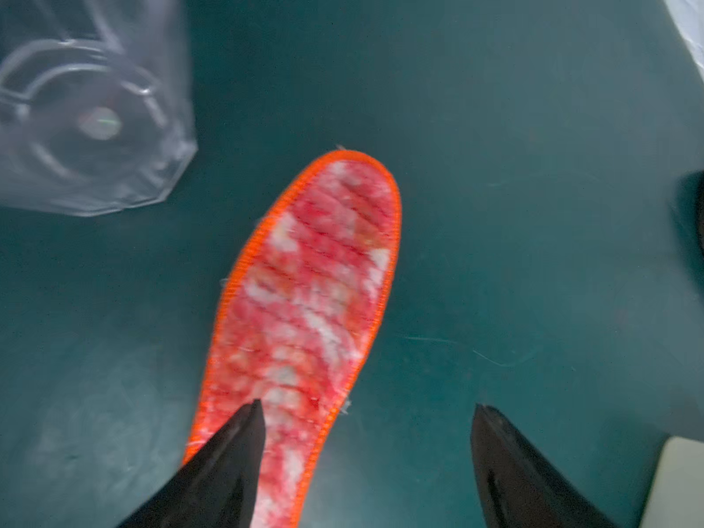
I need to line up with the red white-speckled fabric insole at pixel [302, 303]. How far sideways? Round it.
Left by 3 cm.
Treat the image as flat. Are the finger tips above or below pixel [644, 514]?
Above.
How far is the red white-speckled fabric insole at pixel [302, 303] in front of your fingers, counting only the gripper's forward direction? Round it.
5 cm.
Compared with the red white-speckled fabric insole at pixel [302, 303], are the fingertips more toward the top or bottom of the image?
Bottom.
